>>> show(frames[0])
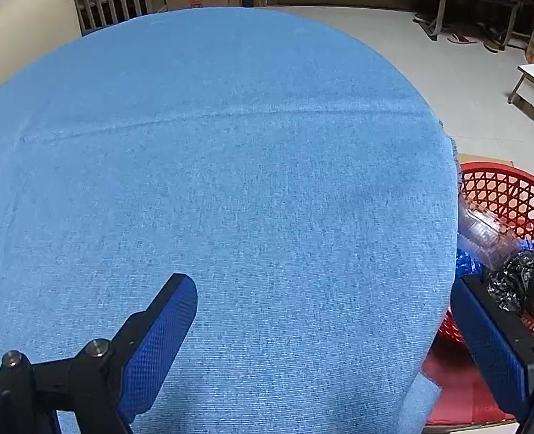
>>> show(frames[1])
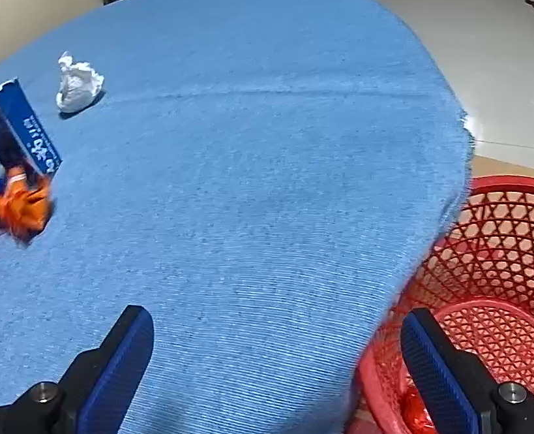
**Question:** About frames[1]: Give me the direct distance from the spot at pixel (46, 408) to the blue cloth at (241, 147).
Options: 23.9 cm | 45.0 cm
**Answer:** 23.9 cm

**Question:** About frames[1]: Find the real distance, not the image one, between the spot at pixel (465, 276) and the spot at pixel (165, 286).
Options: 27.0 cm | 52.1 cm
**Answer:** 27.0 cm

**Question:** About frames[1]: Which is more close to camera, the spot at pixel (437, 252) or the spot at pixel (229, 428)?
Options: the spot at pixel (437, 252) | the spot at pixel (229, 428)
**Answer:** the spot at pixel (229, 428)

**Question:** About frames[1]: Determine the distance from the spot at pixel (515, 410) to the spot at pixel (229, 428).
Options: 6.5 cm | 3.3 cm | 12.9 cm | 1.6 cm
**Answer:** 12.9 cm

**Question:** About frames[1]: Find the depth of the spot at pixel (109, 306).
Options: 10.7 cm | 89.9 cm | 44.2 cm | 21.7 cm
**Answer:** 21.7 cm

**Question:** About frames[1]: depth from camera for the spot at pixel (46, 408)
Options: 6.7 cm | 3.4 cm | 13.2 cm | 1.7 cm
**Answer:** 6.7 cm

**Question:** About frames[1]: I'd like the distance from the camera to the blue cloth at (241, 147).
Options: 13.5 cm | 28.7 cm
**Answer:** 28.7 cm

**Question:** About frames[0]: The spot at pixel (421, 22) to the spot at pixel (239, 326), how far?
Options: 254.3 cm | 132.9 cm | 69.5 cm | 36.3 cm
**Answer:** 254.3 cm

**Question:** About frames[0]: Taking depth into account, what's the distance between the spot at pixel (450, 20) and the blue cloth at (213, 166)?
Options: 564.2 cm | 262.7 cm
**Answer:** 262.7 cm

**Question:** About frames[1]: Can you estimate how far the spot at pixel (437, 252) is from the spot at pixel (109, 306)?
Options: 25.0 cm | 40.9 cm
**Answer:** 25.0 cm

